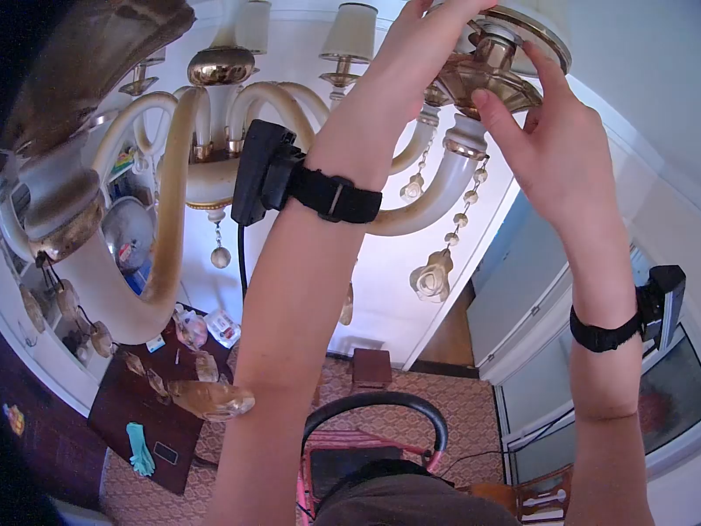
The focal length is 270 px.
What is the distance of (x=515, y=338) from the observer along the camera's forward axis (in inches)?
95.79

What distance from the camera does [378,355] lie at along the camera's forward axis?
2140 mm

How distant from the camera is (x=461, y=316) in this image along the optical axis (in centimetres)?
342.6

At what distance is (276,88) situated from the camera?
0.836ft

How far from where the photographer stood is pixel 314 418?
55.9cm

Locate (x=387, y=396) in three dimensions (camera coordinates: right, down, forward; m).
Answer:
(0.081, 0.328, 0.603)

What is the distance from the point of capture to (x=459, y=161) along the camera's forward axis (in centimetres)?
20.2

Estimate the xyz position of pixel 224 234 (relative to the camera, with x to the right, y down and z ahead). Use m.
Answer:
(-0.231, -0.051, 0.454)

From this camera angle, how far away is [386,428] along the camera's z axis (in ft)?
7.24

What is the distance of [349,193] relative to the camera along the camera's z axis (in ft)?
0.54

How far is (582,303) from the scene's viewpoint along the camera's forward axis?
0.14 metres
